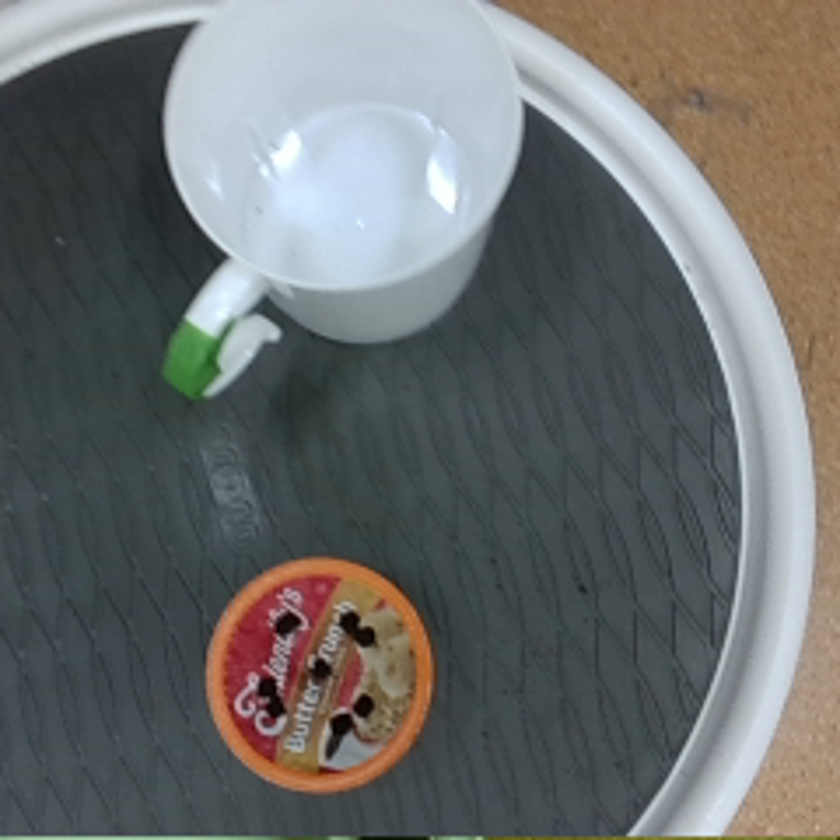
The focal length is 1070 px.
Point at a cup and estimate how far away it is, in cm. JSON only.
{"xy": [341, 169], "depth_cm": 29.1}
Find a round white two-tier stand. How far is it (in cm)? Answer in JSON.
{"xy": [778, 491], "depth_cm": 27.3}
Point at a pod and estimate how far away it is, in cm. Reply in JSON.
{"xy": [316, 684], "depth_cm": 24.1}
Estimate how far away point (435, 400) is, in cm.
29.2
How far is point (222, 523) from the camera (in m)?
0.289
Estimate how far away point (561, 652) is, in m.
0.279
